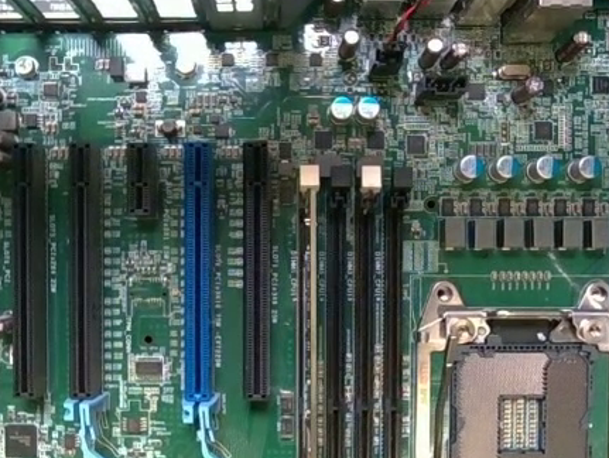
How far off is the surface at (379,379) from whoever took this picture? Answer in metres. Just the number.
0.199
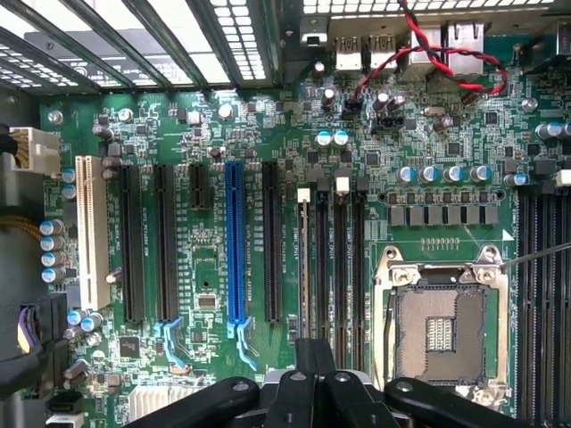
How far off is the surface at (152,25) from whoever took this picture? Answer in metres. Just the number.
0.131
